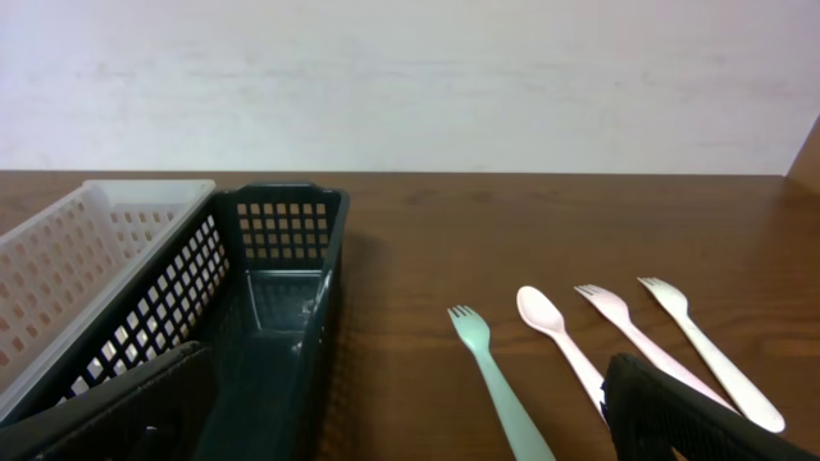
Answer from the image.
Question: The arm must reach the white plastic fork located at x=605, y=300, starting from the white plastic utensil located at x=747, y=396; which direction across the image is that, right or left?
Answer: Left

Question: If you cut the photo vertically between the white plastic fork located at x=605, y=300 and the white plastic utensil located at x=747, y=396, would the white plastic utensil located at x=747, y=396 be on the left-hand piece?
Answer: No

Question: If the image were rotated by four quarter turns, would the white perforated basket located at x=74, y=251 sit on the left or right?
Answer: Left

